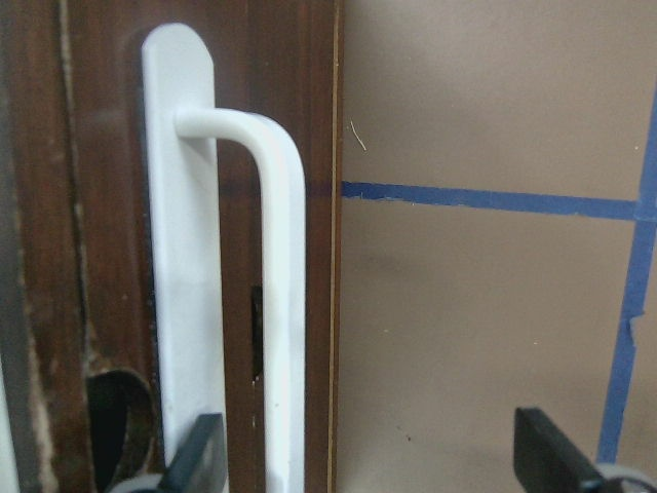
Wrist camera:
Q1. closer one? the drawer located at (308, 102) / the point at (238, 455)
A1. Pretty sure it's the point at (238, 455).

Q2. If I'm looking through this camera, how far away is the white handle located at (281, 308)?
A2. 12.4 cm, roughly.

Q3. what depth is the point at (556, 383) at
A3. About 26.5 cm from the camera.

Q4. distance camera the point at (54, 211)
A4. Roughly 9.7 cm from the viewpoint.

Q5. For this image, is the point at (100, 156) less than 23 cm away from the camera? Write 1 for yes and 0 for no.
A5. 1

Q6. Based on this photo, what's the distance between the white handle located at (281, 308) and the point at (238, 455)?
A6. About 8.0 cm.

